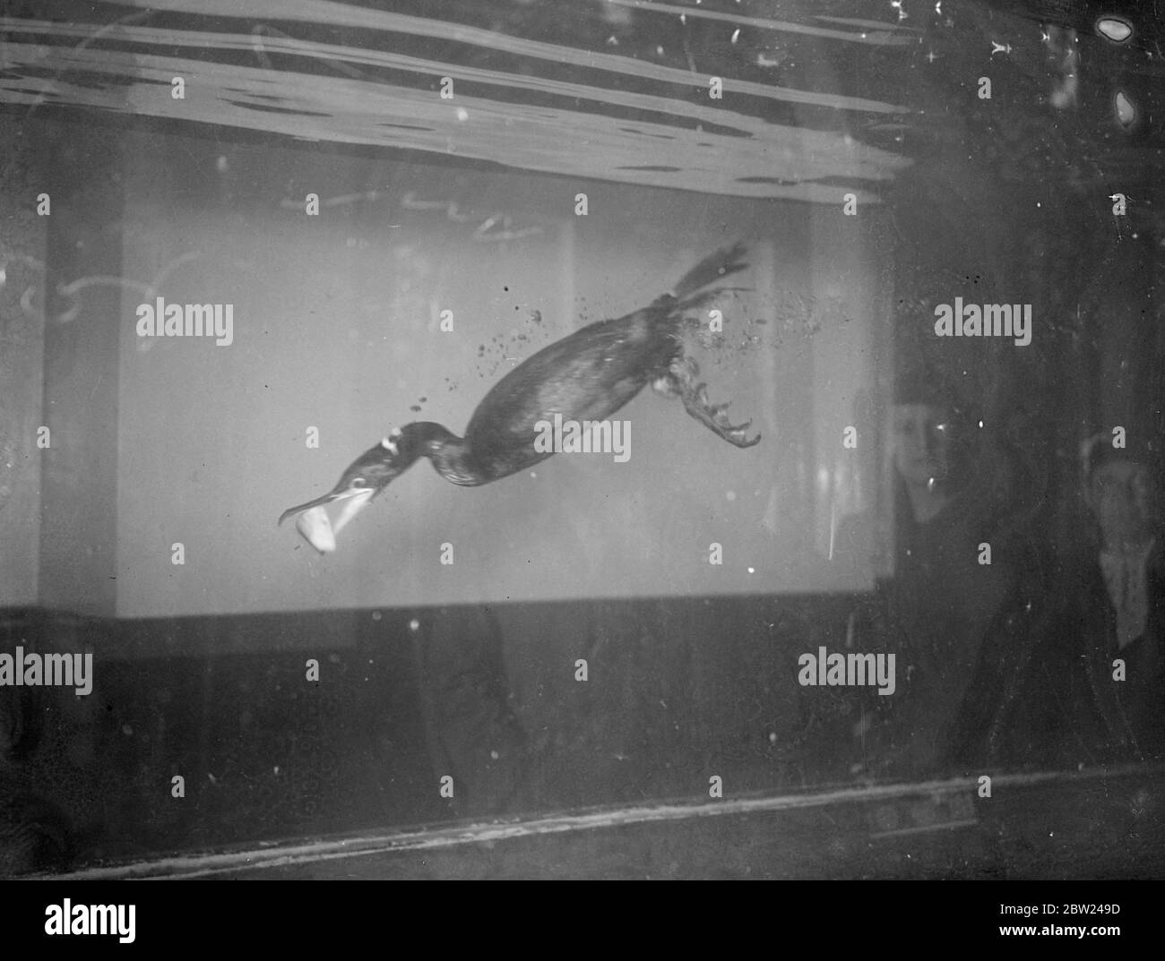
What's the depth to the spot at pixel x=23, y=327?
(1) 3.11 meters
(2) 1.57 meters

(2) 1.57 meters

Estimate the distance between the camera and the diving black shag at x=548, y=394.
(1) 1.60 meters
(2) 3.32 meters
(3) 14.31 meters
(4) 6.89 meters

(1) 1.60 meters

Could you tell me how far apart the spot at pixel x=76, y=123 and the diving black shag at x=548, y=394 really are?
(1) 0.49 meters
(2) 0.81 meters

(2) 0.81 meters

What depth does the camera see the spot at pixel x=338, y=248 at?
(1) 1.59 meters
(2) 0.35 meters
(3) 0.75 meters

(1) 1.59 meters

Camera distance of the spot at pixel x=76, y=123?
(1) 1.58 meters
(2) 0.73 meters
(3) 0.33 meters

(1) 1.58 meters

